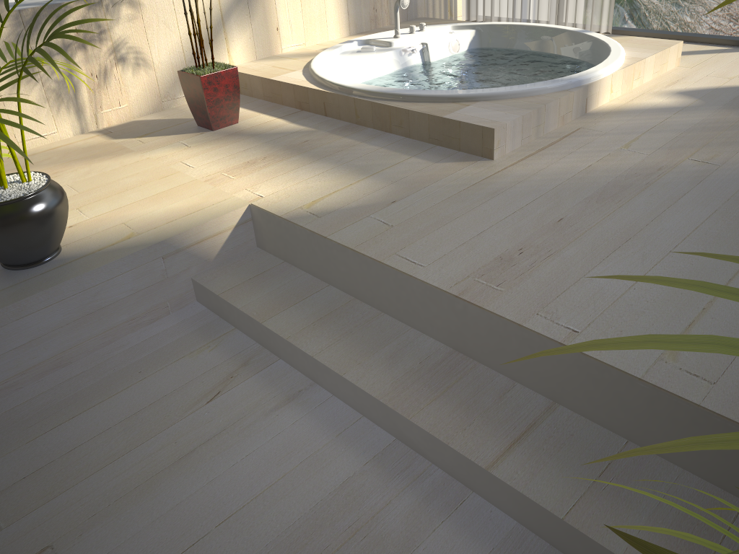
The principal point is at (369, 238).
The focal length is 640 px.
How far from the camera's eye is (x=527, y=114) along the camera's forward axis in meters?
2.48

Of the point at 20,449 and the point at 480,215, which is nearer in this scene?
the point at 20,449

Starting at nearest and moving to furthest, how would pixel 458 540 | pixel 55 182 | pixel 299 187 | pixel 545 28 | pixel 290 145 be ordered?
pixel 458 540 < pixel 55 182 < pixel 299 187 < pixel 290 145 < pixel 545 28

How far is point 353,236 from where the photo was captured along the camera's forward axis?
6.43 feet

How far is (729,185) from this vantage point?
208 centimetres

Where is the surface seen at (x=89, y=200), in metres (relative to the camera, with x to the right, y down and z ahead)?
(-1.04, -0.14, 2.36)

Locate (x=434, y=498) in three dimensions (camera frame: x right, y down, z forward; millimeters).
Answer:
(144, 574, 1412)

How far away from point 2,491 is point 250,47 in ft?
8.87

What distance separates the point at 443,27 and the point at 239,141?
1.77 m

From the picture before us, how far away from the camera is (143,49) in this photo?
319 centimetres

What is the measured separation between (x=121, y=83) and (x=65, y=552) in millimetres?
2382

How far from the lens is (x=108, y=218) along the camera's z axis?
220cm

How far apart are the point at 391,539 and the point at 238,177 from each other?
1.52 meters

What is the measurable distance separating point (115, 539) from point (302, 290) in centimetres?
88

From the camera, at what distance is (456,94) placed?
8.75 feet

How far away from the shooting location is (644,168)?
225cm

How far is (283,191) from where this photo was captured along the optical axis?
90.5 inches

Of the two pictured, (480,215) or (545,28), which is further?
(545,28)

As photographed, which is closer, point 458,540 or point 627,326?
point 458,540

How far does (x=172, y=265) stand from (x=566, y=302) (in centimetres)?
124

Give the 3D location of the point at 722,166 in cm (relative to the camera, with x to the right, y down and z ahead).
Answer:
(122, -25, 221)

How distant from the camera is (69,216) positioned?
2.24 meters

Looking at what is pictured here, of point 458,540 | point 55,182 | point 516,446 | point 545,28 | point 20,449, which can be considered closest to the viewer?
point 458,540
